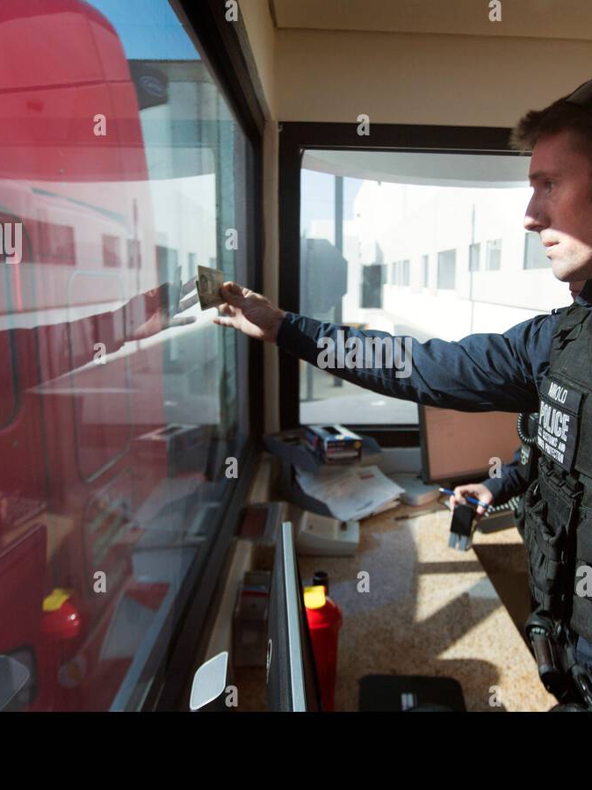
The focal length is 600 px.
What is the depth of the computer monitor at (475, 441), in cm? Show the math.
Endpoints: (420, 445), (518, 445)
True span: about 36.5 cm
Apparent span = 518 - 420 = 98 px
Distance from the camera = focal length * true span / apparent span = 600 * 36.5 / 98 = 223.5 cm
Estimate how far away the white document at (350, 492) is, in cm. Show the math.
Endpoints: (306, 495), (404, 489)
True span: about 34.4 cm
Apparent span = sqrt((404 - 306)^2 + (495 - 489)^2) = 98 px
Distance from the camera = focal length * true span / apparent span = 600 * 34.4 / 98 = 210.6 cm
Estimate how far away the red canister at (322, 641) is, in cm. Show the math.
Endpoints: (313, 575), (334, 708)
True span: about 26.3 cm
Apparent span = sqrt((334 - 313)^2 + (708 - 575)^2) = 135 px
Distance from the camera = focal length * true span / apparent span = 600 * 26.3 / 135 = 116.9 cm
